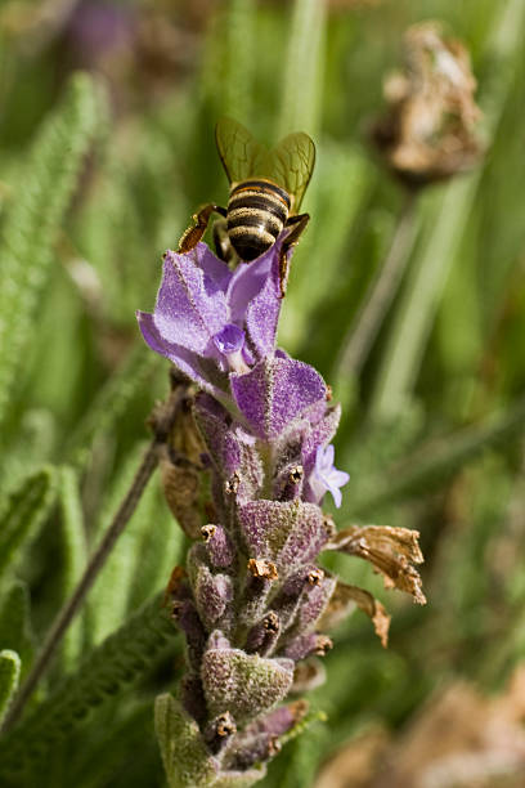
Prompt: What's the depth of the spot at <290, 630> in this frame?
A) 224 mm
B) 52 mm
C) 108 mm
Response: C

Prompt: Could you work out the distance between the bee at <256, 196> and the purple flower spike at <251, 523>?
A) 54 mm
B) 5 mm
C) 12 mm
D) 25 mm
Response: D

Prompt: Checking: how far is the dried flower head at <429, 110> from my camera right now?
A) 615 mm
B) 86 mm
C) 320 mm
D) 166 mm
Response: D

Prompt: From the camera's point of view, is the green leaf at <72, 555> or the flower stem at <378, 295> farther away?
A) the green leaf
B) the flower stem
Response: B

